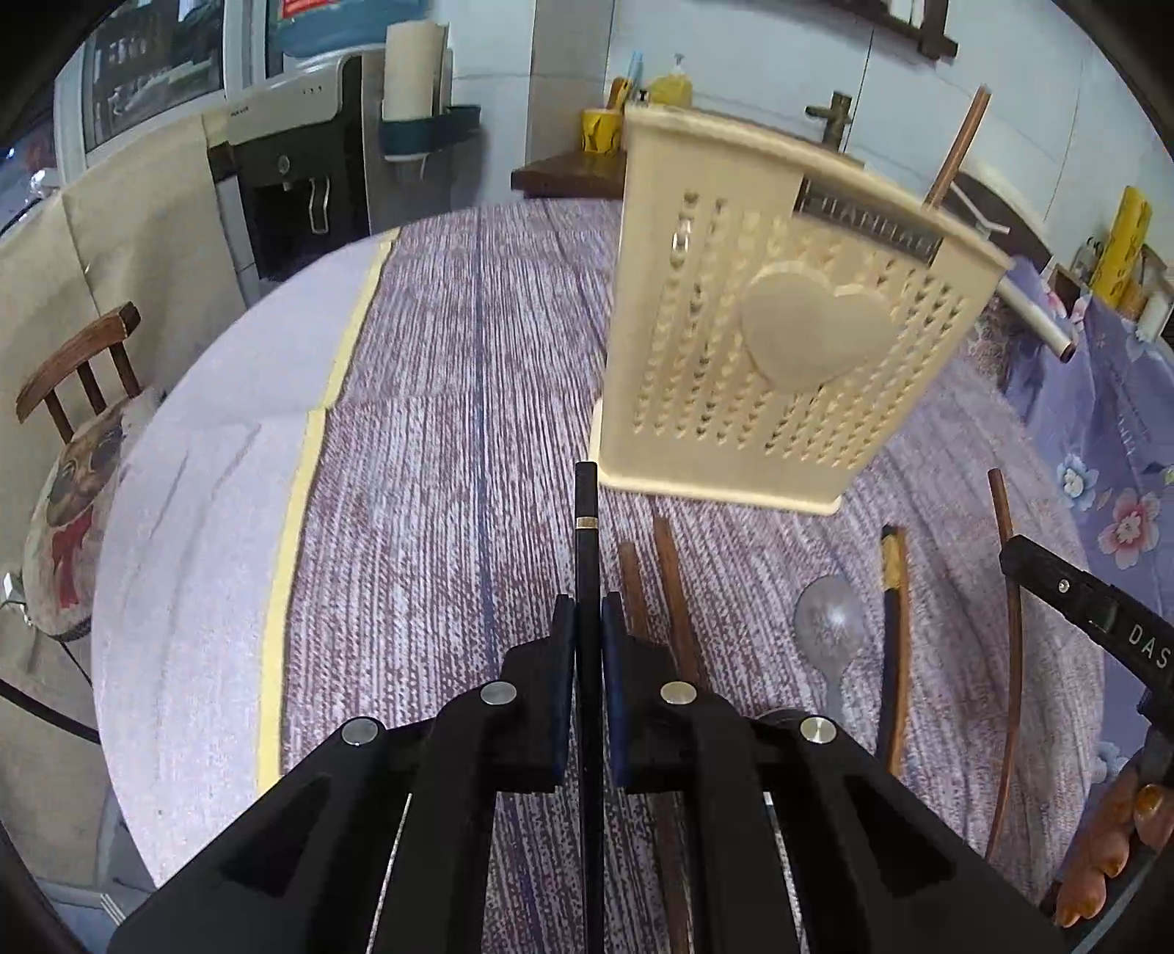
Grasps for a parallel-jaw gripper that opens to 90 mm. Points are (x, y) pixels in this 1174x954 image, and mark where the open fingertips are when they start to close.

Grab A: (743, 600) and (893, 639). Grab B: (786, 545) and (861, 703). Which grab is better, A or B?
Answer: A

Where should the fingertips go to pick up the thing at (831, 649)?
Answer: [[743, 612], [891, 626]]

